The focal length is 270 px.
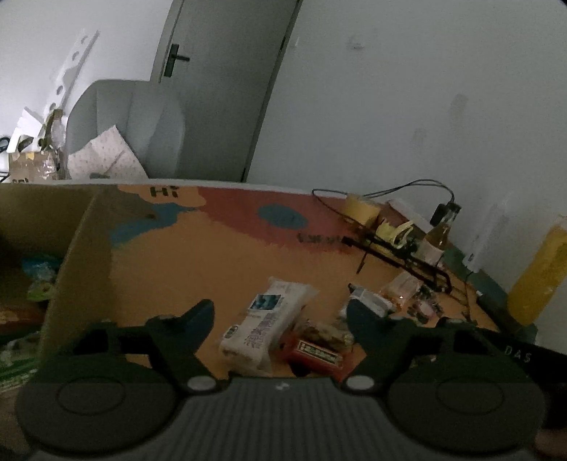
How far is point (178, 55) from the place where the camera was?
1416 mm

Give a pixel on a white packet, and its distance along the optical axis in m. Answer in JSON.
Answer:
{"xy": [268, 323], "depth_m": 0.229}

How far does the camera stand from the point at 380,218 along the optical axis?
56.4 cm

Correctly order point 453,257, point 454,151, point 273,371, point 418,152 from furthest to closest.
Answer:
1. point 418,152
2. point 454,151
3. point 453,257
4. point 273,371

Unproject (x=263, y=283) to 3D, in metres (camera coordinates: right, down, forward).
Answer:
(-0.024, 0.064, 0.325)

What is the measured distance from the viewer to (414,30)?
791 millimetres

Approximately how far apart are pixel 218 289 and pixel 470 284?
559 millimetres

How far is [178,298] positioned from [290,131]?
152.6 centimetres

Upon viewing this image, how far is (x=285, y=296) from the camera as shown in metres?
0.27

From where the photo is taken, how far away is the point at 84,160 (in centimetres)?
73.6

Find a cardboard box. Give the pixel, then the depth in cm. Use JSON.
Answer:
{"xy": [72, 264], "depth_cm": 12.9}

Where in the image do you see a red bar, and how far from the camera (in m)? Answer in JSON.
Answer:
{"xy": [317, 354], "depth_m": 0.229}

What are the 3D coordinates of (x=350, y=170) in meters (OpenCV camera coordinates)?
(0.300, -0.267, 1.169)

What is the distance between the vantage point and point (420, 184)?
85.8 cm

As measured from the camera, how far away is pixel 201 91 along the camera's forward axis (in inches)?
64.49

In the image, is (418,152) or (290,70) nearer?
(418,152)

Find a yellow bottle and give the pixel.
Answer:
(542,271)

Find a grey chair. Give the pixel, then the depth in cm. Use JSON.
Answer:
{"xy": [128, 126], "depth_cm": 86.6}

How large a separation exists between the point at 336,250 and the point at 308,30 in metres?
1.67

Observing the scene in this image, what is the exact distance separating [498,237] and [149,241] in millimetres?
750

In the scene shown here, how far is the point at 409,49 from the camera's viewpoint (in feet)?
2.73

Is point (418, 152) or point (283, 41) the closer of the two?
point (418, 152)
